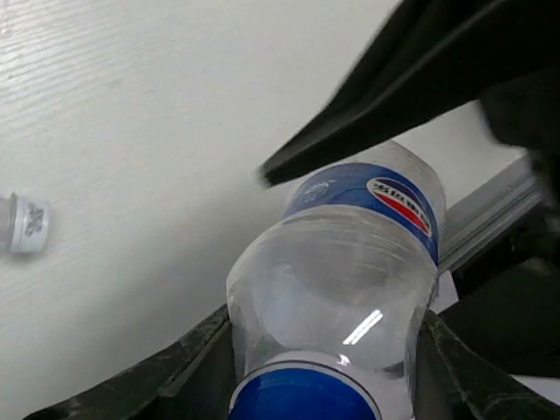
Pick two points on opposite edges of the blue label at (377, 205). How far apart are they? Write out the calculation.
Real size ~ 4.4 cm
Endpoints: (304, 183), (435, 223)
Size in pixels = sqrt((435 - 304)**2 + (223 - 183)**2) = 137 px
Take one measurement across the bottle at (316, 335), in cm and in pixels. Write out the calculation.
Real size ~ 4.4 cm
Endpoints: (231, 319), (411, 354)
Size in pixels = sqrt((411 - 231)**2 + (354 - 319)**2) = 183 px
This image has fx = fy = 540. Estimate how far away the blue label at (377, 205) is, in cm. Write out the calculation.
Depth = focal length * real size / size in pixels = 540 * 4.4 / 137 = 17.3 cm
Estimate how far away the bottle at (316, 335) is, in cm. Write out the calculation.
Depth = focal length * real size / size in pixels = 540 * 4.4 / 183 = 13.0 cm
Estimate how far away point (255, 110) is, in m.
0.401
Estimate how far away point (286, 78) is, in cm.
41.4
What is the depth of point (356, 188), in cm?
16.1
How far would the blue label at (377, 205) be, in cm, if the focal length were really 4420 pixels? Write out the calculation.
Depth = focal length * real size / size in pixels = 4420 * 4.4 / 137 = 142.0 cm
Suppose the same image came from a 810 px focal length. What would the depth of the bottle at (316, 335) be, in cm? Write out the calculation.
Depth = focal length * real size / size in pixels = 810 * 4.4 / 183 = 19.5 cm
